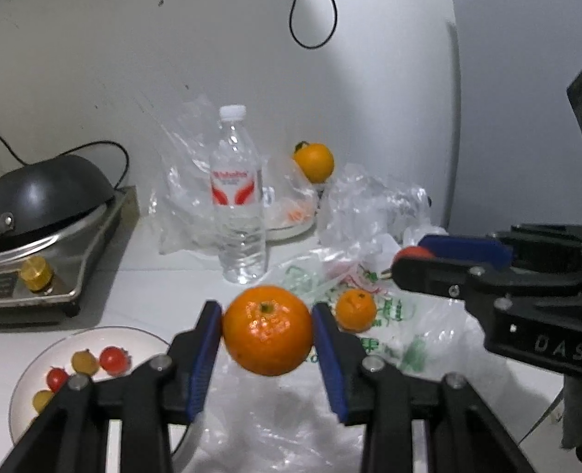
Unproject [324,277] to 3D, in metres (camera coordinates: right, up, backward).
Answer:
(0.040, -0.048, -0.330)

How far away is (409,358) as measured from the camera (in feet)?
0.804

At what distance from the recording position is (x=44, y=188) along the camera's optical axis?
0.319m

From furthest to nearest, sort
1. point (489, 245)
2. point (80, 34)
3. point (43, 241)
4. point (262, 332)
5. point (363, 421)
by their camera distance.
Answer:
point (80, 34) → point (43, 241) → point (489, 245) → point (262, 332) → point (363, 421)

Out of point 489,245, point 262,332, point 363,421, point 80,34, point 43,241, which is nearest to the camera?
point 363,421

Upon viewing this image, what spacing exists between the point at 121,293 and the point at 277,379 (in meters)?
0.253

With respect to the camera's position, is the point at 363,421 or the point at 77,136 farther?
the point at 77,136

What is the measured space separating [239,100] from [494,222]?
67.5 centimetres

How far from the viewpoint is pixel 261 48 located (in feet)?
1.868

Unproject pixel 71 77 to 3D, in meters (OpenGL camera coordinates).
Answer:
(-0.513, 0.390, -0.442)

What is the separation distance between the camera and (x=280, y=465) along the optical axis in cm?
14.5

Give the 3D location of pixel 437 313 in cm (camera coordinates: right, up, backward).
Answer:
(17.3, -8.8, -29.2)

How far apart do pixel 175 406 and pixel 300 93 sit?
71.0 cm

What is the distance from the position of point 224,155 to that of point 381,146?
23.27 inches

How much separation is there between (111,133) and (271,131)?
0.392 metres

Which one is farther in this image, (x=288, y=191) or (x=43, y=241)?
(x=288, y=191)

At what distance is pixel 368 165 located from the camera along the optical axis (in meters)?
0.775

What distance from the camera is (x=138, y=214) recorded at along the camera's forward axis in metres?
0.623

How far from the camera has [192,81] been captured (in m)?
0.556

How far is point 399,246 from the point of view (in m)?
0.356

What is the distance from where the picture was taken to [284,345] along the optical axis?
0.103 m

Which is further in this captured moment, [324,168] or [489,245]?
[324,168]

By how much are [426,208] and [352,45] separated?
0.546m
